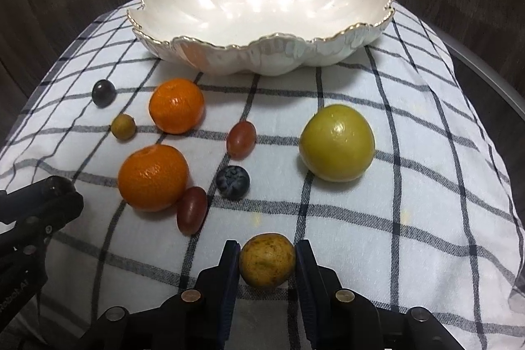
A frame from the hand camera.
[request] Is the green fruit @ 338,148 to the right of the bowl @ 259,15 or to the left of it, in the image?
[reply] Right
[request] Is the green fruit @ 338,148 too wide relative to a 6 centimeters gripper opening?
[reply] No
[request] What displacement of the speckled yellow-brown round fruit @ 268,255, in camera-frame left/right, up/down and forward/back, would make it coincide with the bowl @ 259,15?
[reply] Left by 1.0 centimeters / up by 24.2 centimeters / forward by 17.8 centimeters
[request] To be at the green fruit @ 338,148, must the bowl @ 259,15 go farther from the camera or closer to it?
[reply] Closer
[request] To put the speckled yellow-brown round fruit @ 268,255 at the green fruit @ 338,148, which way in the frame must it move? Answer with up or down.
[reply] Up
